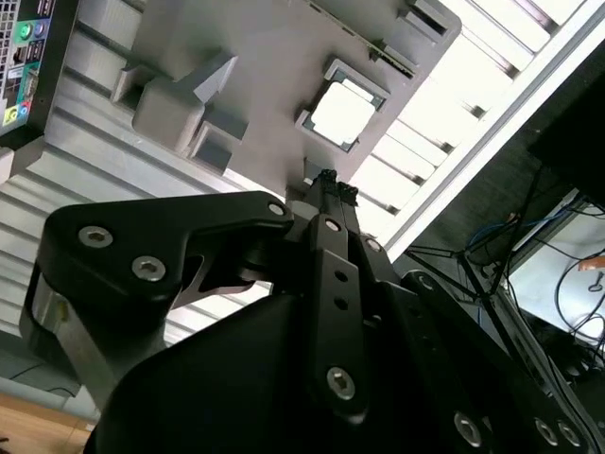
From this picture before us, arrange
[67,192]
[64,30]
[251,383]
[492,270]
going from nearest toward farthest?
[251,383]
[64,30]
[67,192]
[492,270]

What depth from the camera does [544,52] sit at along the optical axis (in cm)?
30.4

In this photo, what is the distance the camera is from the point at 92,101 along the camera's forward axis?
332 millimetres

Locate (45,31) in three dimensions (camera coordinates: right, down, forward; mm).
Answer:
(-195, -148, 284)

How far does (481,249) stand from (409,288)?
4.659 feet

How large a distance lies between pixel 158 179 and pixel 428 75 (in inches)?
10.52

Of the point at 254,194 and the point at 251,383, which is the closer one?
the point at 251,383

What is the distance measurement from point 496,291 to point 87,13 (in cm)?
116.7

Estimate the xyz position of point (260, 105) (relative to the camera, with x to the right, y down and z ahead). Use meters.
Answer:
(-0.035, -0.104, 0.324)

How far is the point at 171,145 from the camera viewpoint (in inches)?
7.80

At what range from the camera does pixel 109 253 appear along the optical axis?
0.07m

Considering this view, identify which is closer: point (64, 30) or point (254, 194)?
point (254, 194)

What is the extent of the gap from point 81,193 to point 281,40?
25.2cm

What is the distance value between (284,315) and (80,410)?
3.281 ft

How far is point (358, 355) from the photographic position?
7.2 centimetres

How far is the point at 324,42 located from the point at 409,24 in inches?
2.63

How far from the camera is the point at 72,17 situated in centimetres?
28.0

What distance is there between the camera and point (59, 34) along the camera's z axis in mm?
286

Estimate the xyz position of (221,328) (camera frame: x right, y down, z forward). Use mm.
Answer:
(-15, 20, 72)

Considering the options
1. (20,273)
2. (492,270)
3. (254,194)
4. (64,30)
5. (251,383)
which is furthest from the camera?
(492,270)

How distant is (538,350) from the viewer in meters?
1.09

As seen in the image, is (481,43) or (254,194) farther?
(481,43)

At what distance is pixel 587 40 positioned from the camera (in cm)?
29.8
